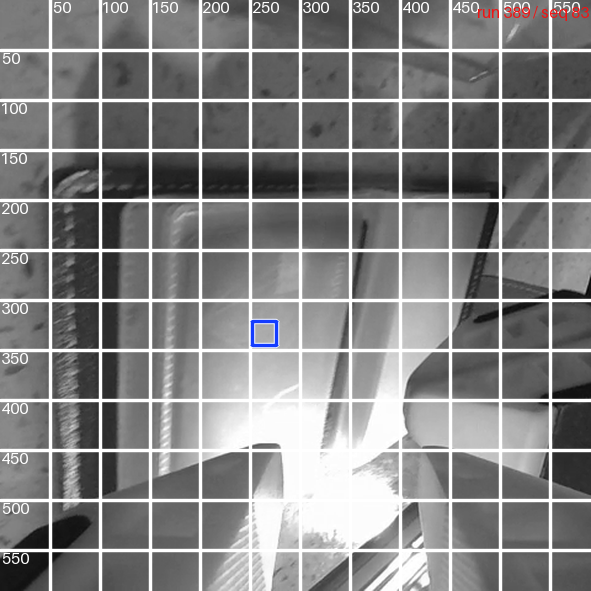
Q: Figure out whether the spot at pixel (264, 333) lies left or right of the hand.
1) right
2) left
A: 2)
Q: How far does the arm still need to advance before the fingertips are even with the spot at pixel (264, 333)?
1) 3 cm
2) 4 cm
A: 1)
